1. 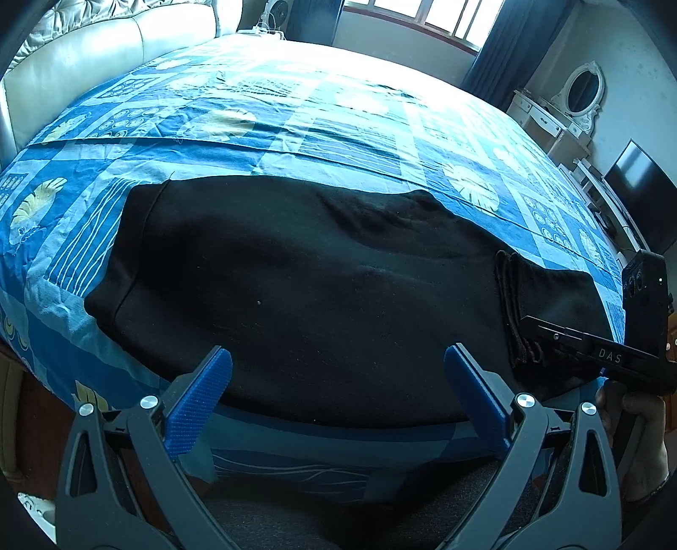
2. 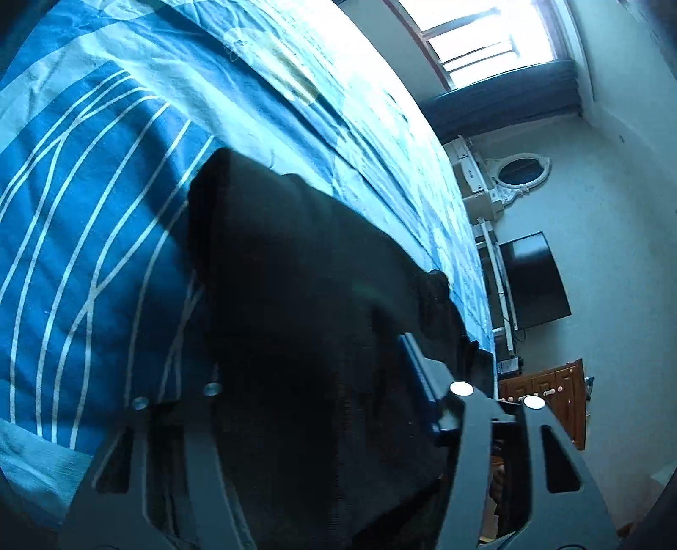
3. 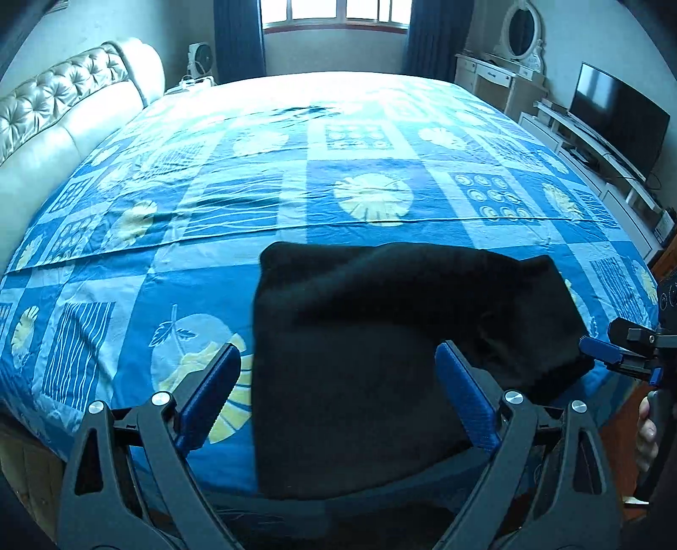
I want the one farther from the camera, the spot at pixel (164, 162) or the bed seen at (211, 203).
spot at pixel (164, 162)
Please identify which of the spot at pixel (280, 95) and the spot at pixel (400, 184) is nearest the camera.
spot at pixel (400, 184)
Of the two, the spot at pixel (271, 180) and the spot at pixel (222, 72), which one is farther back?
spot at pixel (222, 72)
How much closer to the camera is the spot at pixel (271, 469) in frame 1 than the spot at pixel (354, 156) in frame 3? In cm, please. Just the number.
29.8
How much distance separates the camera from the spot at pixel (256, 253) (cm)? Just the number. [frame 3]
30.2
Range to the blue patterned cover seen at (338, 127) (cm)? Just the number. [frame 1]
39.3
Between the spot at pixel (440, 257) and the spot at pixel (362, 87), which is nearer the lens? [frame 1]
spot at pixel (440, 257)
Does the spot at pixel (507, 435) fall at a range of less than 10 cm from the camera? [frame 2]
yes
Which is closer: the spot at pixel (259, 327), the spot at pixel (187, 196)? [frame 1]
spot at pixel (259, 327)
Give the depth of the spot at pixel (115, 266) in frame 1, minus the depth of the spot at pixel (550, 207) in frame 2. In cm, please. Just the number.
-194.6
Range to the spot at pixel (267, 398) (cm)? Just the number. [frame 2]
7.7
